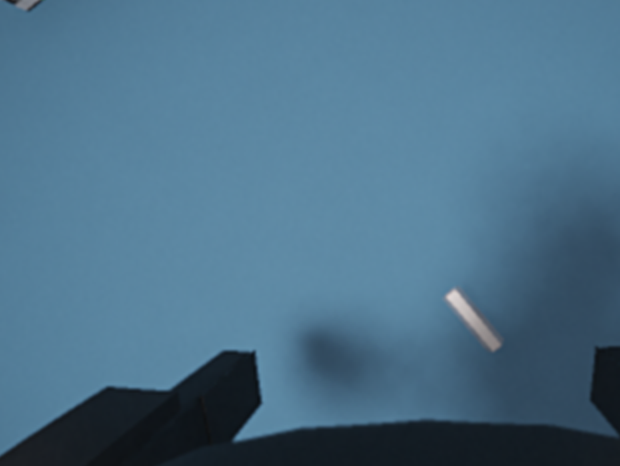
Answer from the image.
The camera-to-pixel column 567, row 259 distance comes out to 158mm.
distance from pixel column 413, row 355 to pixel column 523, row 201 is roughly 79mm
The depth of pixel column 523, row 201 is 164mm.
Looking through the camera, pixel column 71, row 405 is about 233mm away.
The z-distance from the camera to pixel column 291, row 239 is 191mm.
